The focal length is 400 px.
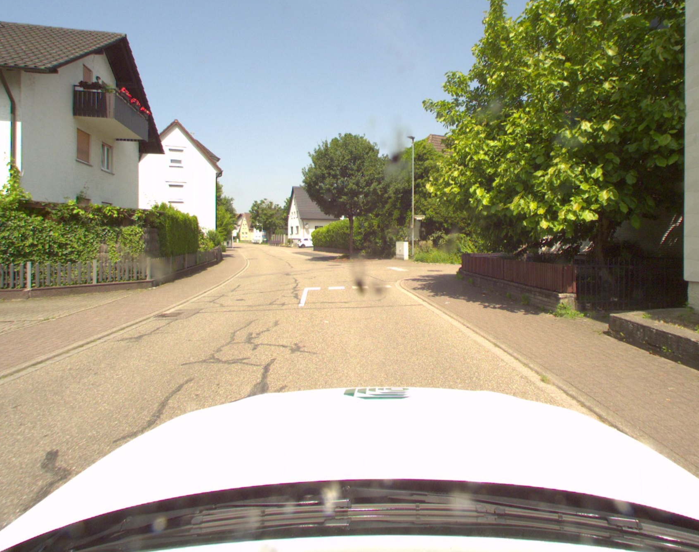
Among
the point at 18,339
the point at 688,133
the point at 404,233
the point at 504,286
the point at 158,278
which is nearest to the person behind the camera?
the point at 688,133

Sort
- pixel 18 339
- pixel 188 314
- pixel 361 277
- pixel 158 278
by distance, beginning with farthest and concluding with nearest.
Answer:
pixel 361 277, pixel 158 278, pixel 188 314, pixel 18 339

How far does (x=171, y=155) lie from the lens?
28670 mm

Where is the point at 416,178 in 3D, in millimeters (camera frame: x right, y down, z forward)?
(4939, -7041, 28419)

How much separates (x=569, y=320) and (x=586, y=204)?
6.37 ft

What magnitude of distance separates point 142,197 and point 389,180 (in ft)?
56.6

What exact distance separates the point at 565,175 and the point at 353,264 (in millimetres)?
16933

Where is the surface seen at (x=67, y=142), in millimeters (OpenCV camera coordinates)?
(-10776, -5097, 15551)

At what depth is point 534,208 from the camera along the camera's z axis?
6588 mm

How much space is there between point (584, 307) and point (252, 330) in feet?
20.9

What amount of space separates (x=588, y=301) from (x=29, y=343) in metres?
9.96

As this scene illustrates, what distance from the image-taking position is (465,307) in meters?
8.40

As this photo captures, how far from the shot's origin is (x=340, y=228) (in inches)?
1441

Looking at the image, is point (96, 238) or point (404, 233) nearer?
point (96, 238)

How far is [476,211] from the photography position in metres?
8.54

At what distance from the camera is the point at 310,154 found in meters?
25.8

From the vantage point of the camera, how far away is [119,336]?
7073 mm

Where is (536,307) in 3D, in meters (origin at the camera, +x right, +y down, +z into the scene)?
(3.73, 0.61, 7.86)

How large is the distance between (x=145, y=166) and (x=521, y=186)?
27672 mm

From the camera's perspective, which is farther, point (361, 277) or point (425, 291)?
point (361, 277)

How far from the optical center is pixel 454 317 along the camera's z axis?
757cm

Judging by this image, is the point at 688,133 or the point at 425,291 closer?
the point at 688,133

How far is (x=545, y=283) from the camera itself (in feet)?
25.4
